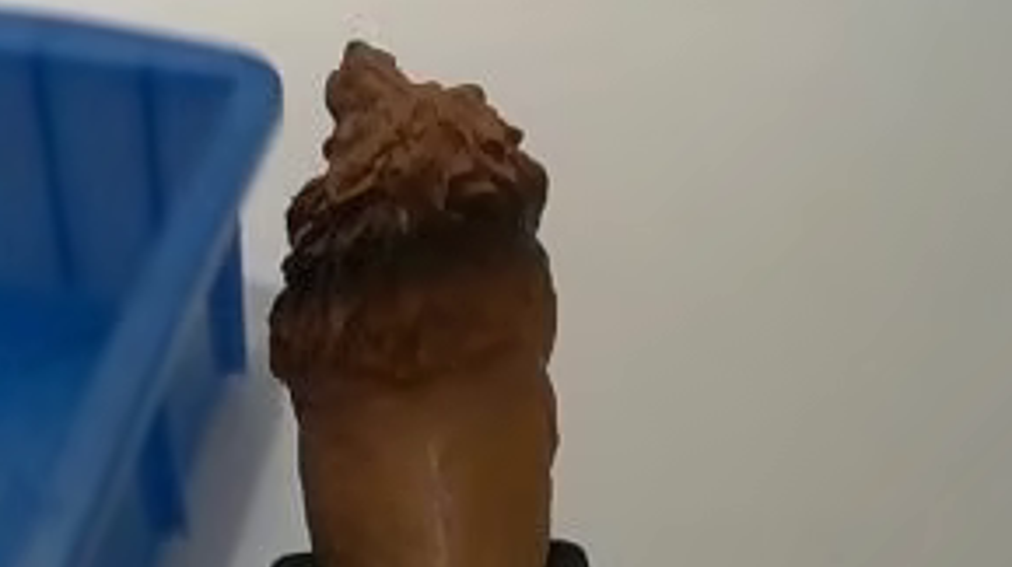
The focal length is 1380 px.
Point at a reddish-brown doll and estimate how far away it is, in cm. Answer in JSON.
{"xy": [414, 453], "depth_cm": 15.2}
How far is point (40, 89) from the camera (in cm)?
28.8
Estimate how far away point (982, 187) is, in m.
0.386
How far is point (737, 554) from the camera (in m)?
0.292
